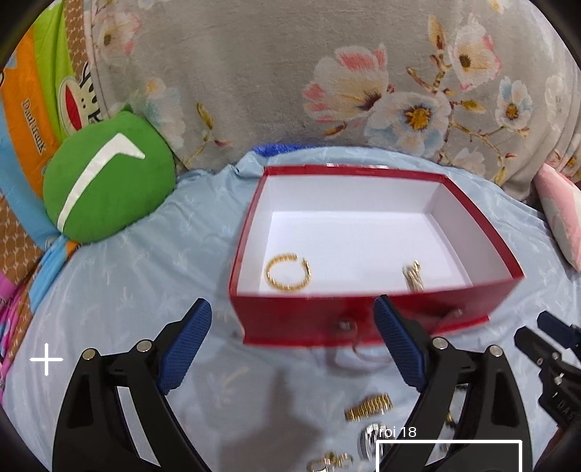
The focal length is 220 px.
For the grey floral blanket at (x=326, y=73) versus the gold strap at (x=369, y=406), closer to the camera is the gold strap.
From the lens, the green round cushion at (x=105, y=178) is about 13.4 inches away.
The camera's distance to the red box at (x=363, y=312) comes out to 6.6 inches.
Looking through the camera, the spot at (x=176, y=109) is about 15.5 inches away.
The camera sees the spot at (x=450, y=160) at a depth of 18.2 inches.
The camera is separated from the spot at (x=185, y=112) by 15.9 inches.
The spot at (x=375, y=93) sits 14.4 inches from the camera.
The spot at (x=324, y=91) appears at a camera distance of 15.0 inches.
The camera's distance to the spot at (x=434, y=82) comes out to 12.3 inches.
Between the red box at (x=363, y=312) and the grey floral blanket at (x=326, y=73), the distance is 16.4 inches.
